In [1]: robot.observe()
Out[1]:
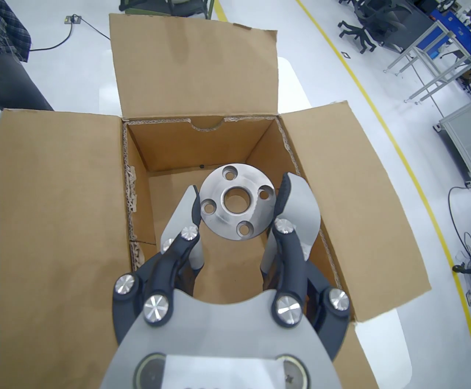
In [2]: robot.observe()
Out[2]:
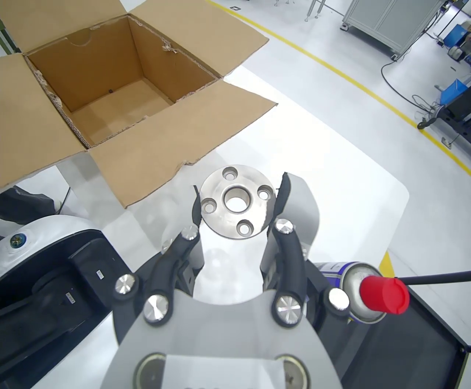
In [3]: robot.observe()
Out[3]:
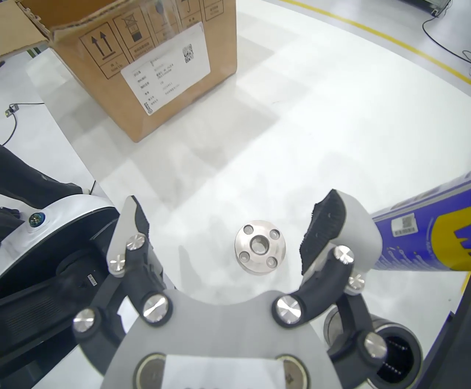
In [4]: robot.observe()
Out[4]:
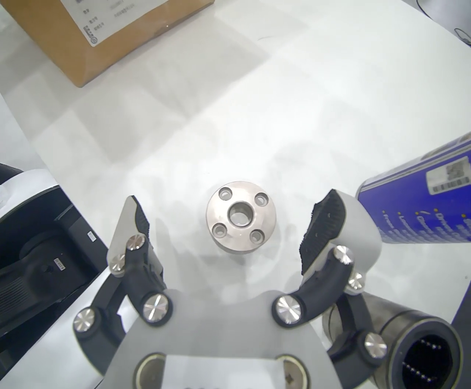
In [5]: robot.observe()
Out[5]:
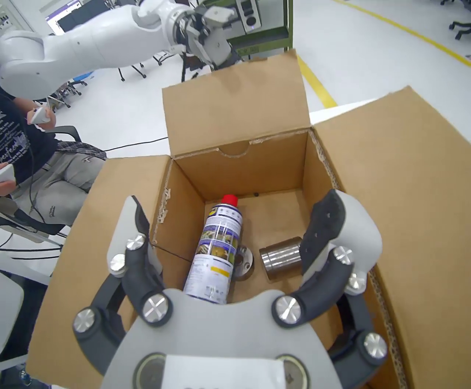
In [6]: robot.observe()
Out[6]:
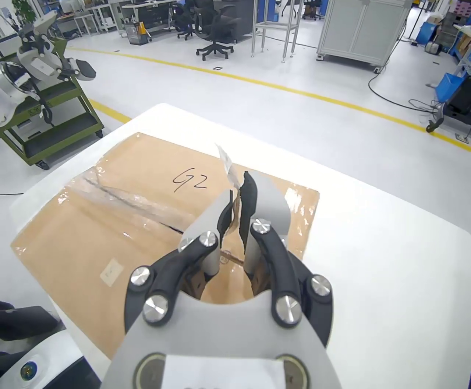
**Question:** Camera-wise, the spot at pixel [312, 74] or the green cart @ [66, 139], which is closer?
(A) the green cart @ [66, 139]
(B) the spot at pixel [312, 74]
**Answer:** (A)

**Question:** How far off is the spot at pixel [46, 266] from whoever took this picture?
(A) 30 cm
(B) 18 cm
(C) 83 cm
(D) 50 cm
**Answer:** (B)

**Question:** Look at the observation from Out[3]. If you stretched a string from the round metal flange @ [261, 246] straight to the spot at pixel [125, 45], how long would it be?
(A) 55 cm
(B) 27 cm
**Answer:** (B)

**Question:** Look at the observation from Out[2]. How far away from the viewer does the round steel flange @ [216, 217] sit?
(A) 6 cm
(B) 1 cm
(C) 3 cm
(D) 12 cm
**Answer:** (D)

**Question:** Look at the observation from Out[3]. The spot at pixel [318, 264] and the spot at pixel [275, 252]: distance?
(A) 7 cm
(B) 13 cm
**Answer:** (B)

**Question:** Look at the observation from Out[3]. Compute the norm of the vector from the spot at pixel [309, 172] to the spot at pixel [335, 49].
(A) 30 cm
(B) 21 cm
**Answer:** (A)

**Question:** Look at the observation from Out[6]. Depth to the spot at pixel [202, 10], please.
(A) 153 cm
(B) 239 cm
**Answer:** (B)

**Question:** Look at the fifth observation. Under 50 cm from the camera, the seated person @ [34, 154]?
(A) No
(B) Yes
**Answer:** (A)

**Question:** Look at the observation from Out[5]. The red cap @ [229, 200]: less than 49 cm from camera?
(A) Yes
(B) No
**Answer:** (A)

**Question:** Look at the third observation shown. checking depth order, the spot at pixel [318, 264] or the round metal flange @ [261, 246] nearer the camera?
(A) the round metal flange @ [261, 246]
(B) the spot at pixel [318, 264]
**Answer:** (B)

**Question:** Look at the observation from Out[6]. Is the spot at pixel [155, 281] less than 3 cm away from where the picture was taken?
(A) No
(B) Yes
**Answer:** (A)

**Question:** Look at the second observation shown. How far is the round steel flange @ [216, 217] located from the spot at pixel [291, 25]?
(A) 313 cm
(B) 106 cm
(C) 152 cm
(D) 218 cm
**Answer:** (A)

